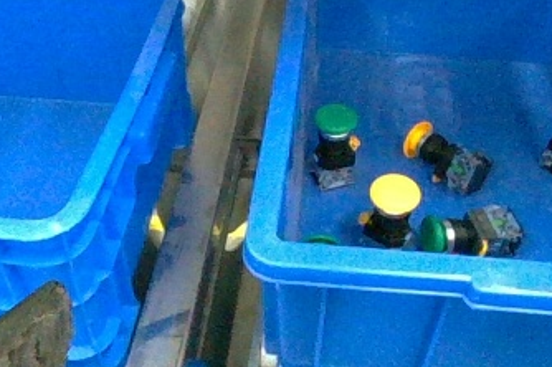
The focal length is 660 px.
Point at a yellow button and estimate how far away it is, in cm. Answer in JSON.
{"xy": [395, 195], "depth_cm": 53.2}
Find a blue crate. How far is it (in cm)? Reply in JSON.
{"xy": [542, 35], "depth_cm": 74.8}
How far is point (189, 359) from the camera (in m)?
0.458
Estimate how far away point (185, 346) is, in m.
0.445
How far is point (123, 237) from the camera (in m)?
0.438
